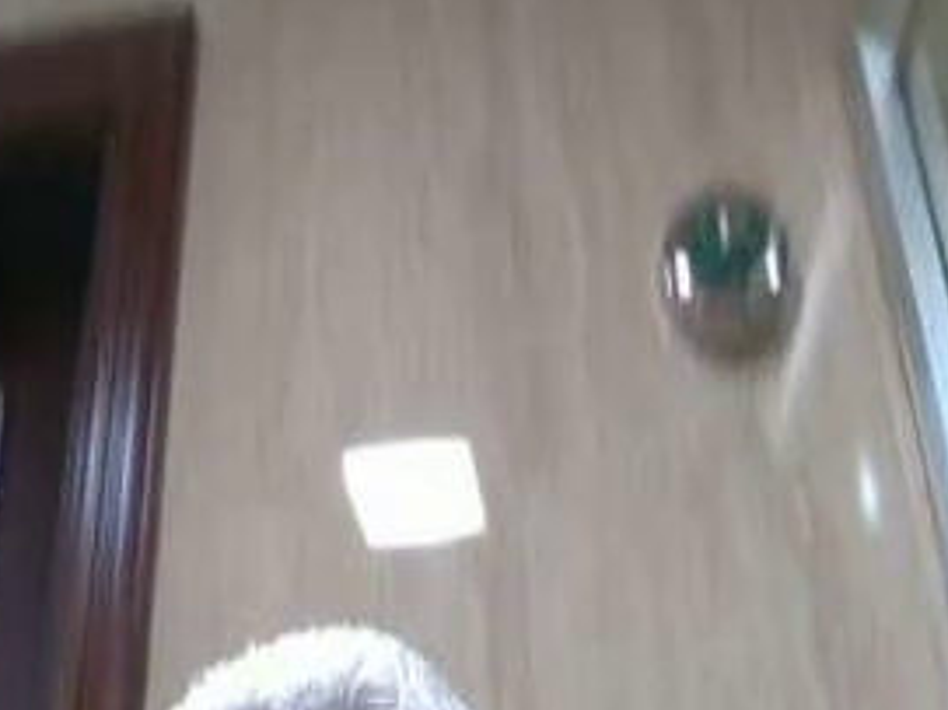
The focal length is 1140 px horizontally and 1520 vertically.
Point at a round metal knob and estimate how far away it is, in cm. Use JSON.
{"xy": [725, 253], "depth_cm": 74.2}
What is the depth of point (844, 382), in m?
0.727
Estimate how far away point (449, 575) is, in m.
0.719
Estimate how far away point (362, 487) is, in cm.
75.1
